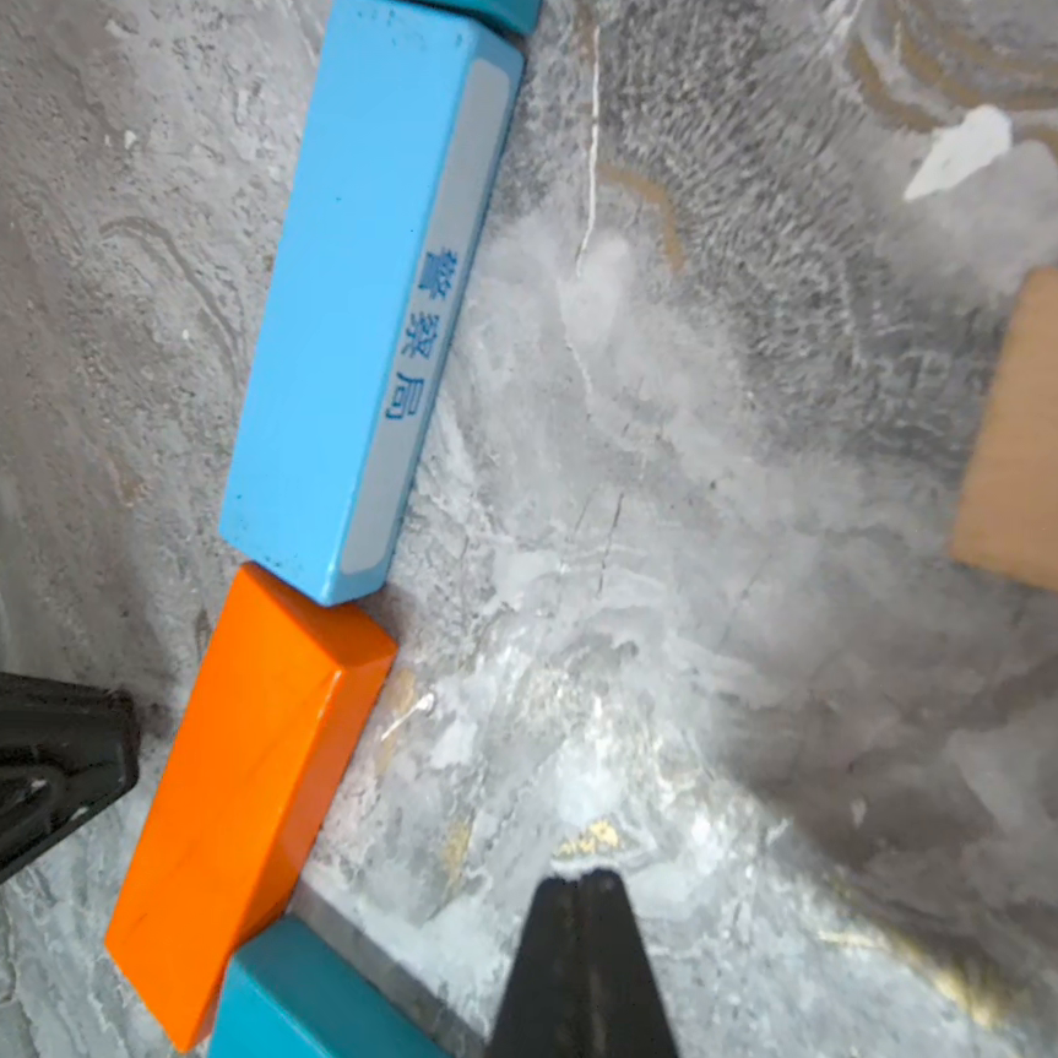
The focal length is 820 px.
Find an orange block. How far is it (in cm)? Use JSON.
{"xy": [292, 676], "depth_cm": 13.7}
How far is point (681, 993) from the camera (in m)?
0.122
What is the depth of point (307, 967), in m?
0.150
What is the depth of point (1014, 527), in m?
0.086
